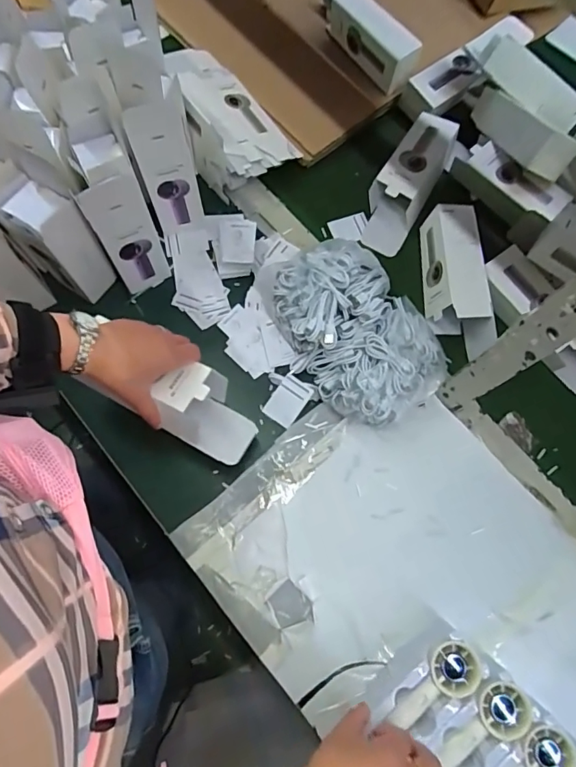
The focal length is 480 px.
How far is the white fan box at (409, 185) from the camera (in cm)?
78.1
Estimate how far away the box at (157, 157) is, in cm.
64.6
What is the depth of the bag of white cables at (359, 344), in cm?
67.7
